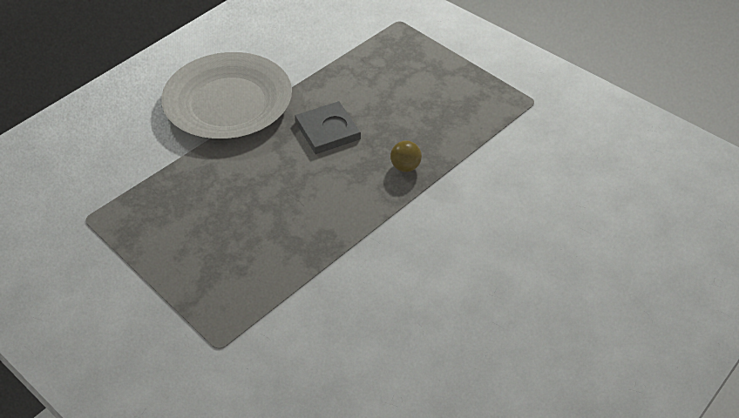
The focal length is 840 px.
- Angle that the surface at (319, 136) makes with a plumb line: 90°
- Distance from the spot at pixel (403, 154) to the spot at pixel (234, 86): 284 mm
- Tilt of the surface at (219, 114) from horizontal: 0°
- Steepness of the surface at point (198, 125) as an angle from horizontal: 23°
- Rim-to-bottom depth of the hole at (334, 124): 4 mm
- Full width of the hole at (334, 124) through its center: 33 mm
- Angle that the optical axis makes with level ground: 49°
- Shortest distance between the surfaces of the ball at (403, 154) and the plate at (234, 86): 161 mm
